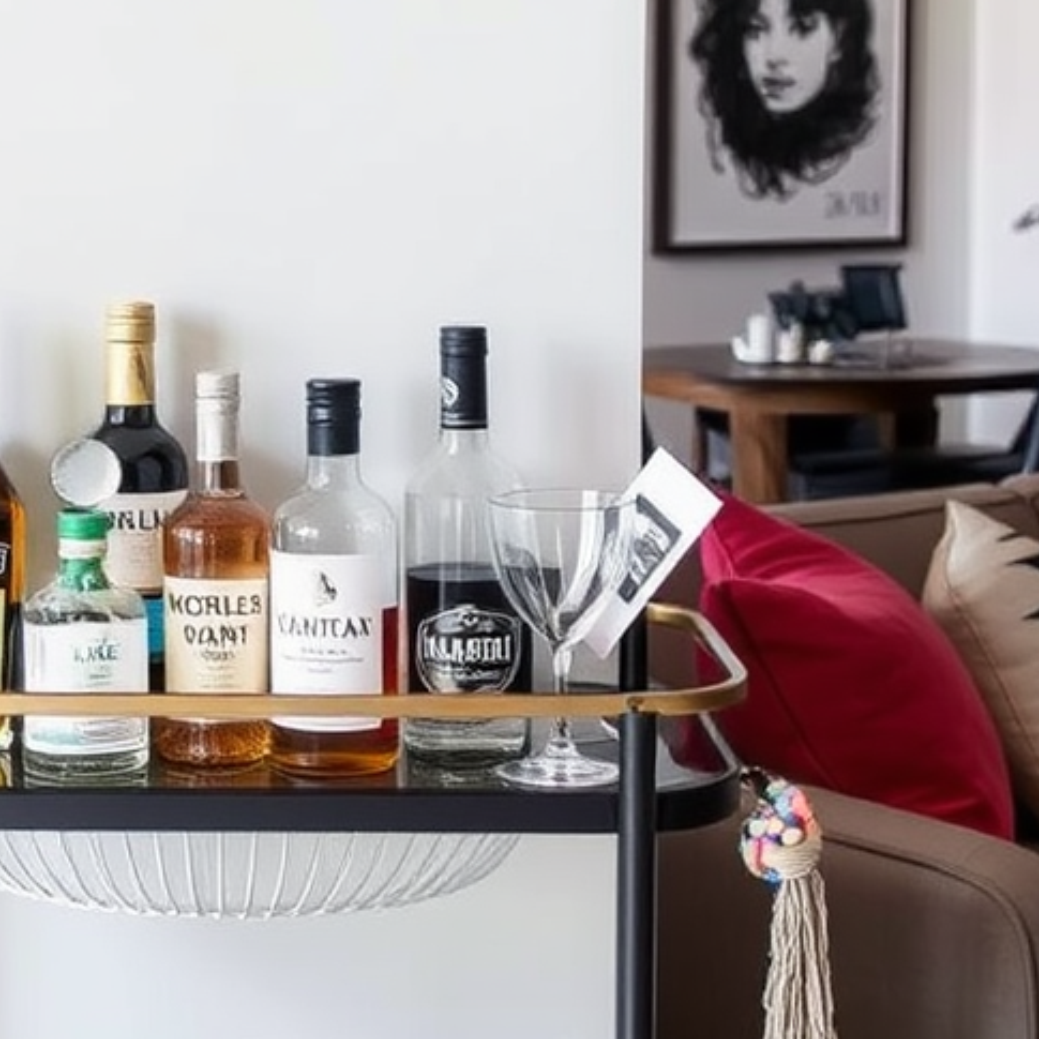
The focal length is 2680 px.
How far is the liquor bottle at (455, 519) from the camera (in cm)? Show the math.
Endpoints: (464, 325), (469, 762)
Real size: about 28.9 cm
Size in pixels = sqrt((469 - 464)^2 + (762 - 325)^2) = 437 px
Distance = focal length * real size / size in pixels = 2680 * 28.9 / 437 = 177.2 cm
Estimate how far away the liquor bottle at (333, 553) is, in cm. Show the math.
Endpoints: (335, 380), (333, 776)
Real size: about 25.5 cm
Size in pixels = sqrt((335 - 333)^2 + (776 - 380)^2) = 396 px
Distance = focal length * real size / size in pixels = 2680 * 25.5 / 396 = 172.6 cm
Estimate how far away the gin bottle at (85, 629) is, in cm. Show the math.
Endpoints: (85, 510), (85, 776)
Real size: about 16.9 cm
Size in pixels = 776 - 510 = 266 px
Distance = focal length * real size / size in pixels = 2680 * 16.9 / 266 = 170.3 cm
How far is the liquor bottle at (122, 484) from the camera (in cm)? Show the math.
Endpoints: (132, 302), (156, 676)
Real size: about 25.5 cm
Size in pixels = sqrt((156 - 132)^2 + (676 - 302)^2) = 375 px
Distance = focal length * real size / size in pixels = 2680 * 25.5 / 375 = 182.2 cm
